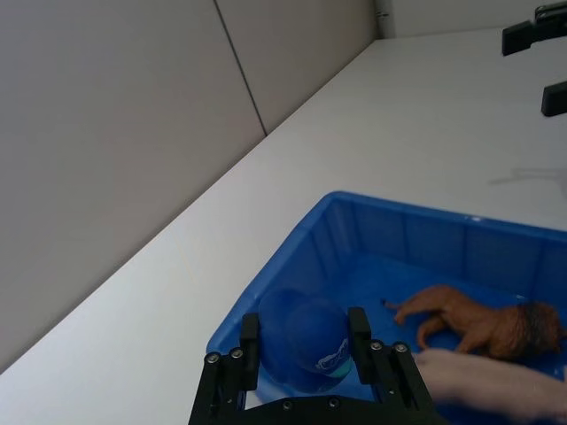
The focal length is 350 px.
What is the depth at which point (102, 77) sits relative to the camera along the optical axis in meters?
0.37

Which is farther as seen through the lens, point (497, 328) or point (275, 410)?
point (497, 328)

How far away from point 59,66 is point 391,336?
1.288 feet

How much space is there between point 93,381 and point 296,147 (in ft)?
1.26

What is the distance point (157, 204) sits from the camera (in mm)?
455

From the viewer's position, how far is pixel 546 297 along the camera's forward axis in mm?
238

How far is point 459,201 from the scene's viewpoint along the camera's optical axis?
34.9 centimetres

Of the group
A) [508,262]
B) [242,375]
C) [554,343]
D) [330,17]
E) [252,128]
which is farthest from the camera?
[330,17]

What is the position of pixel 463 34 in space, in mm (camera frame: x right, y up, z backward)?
(348, 334, -672)

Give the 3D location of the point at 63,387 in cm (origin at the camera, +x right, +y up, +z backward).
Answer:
(-20.6, -16.8, -32.1)

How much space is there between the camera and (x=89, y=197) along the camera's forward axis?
386 millimetres

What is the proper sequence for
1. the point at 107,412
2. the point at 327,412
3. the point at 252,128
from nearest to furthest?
1. the point at 327,412
2. the point at 107,412
3. the point at 252,128

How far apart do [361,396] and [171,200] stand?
0.34 meters

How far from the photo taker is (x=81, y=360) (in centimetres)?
34.0

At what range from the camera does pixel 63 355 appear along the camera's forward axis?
0.35 metres

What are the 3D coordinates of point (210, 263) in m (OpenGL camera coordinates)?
(-0.084, -0.064, -0.394)

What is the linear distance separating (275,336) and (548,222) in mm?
274

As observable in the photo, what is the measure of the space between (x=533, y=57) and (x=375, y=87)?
23.6 cm

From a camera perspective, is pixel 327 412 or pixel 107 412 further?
pixel 107 412

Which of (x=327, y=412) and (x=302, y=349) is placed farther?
(x=302, y=349)

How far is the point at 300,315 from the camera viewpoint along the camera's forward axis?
155 millimetres

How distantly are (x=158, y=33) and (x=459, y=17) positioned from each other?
23.65 inches

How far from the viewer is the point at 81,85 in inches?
14.14
